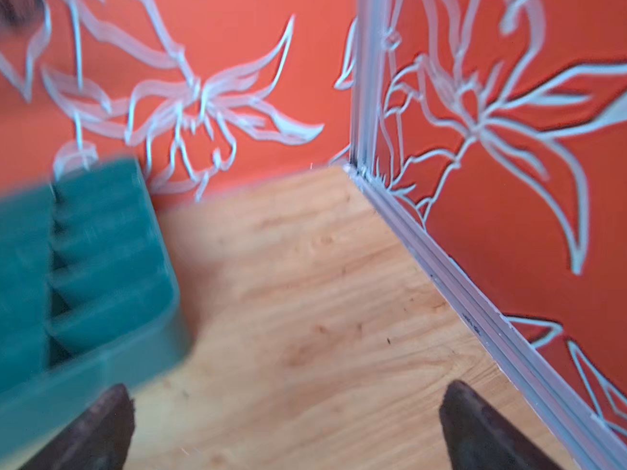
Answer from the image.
> Distance of the dark green divided tray at (11, 414) from the lens (cm)? Digits only.
24.6
> In the wrist camera image, what side-to-side and up-down translation aligns the tool tip with the dark green divided tray at (11, 414) (cm)? Digits only. Use signs: + is left and up.
20.8, -15.1
